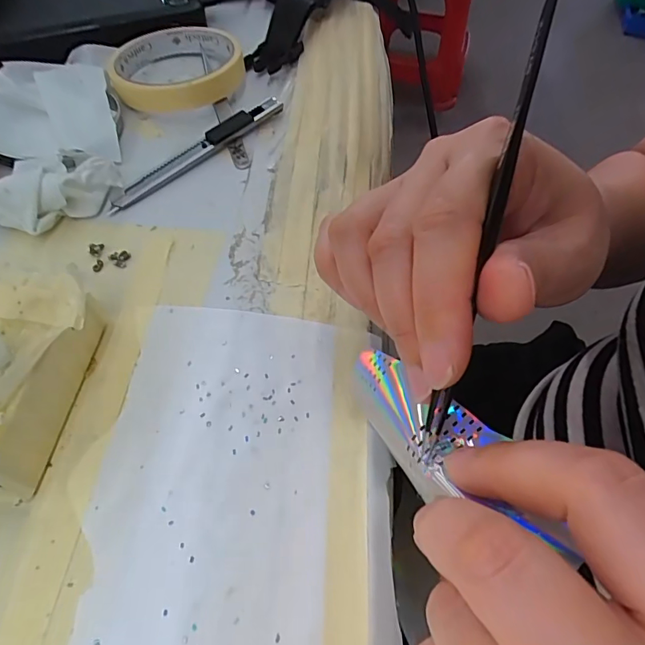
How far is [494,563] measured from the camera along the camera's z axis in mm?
86

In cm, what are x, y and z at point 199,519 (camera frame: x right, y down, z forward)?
(-4.5, 7.2, 16.6)

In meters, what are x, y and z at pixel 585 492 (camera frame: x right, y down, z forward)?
(0.053, 0.034, 0.092)

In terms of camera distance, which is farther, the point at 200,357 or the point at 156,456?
the point at 200,357

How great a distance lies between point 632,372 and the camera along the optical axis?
0.660 feet

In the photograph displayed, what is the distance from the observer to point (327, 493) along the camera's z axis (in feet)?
0.565

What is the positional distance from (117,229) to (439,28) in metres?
1.909

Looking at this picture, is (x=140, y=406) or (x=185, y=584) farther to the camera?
(x=140, y=406)

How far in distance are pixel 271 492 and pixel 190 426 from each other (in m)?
0.043

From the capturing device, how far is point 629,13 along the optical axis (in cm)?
215.0

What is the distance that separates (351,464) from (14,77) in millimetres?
315

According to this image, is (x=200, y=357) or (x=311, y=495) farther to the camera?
(x=200, y=357)

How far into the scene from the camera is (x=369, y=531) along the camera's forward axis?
0.166 metres

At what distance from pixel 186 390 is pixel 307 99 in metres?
0.215

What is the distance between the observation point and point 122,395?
0.191m

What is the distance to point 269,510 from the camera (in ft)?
0.554

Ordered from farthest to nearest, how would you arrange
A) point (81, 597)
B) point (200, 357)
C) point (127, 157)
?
1. point (127, 157)
2. point (200, 357)
3. point (81, 597)

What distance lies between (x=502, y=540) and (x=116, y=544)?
0.134m

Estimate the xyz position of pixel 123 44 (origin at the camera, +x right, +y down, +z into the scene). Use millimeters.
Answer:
(-141, -197, 323)

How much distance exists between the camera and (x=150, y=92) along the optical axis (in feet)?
0.932

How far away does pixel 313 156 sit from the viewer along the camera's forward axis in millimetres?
275

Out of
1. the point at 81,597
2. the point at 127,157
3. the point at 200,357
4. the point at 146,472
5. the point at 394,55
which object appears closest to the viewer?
the point at 81,597

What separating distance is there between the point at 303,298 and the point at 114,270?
0.313ft
